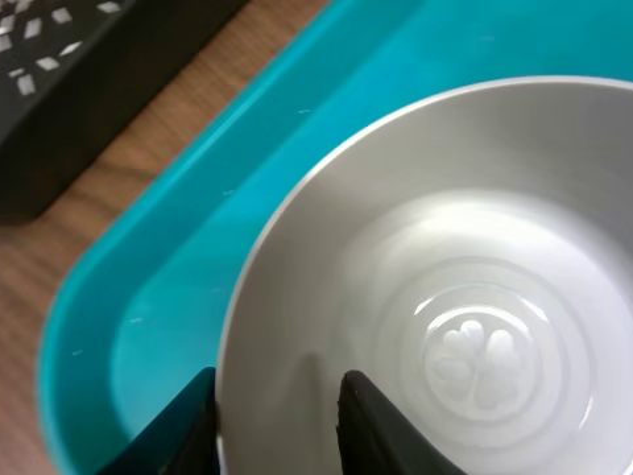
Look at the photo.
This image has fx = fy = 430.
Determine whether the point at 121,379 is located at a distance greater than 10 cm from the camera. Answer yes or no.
yes
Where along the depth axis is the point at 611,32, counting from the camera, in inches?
approx. 5.5 in
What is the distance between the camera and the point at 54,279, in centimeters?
approx. 14.1 cm
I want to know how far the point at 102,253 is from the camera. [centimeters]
approx. 12.1 cm
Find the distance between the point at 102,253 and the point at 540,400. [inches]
approx. 5.0 in
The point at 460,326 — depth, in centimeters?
approx. 11.9 cm
